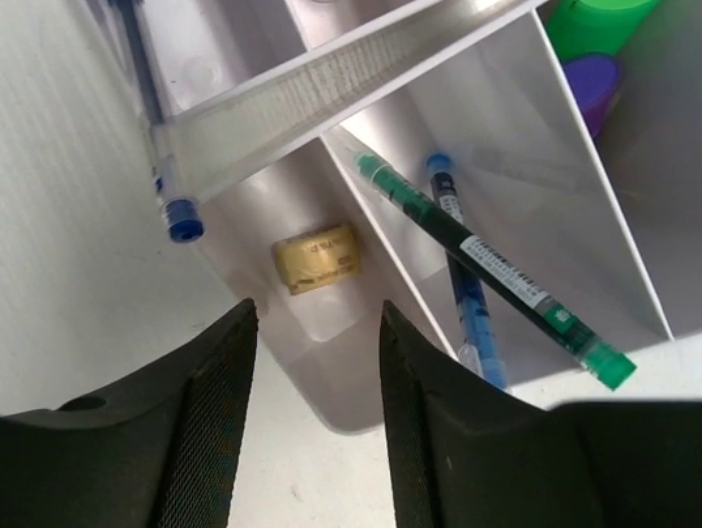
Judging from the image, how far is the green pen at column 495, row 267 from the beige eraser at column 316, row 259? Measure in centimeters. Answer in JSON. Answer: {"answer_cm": 8.3}
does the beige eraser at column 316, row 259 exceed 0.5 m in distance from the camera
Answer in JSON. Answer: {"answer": false}
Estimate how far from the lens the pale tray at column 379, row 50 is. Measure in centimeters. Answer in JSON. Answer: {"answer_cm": 11.9}
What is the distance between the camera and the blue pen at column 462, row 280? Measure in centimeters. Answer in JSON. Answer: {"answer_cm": 17.1}
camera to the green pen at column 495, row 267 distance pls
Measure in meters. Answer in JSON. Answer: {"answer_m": 0.155}
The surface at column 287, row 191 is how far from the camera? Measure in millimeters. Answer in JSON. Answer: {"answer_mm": 220}
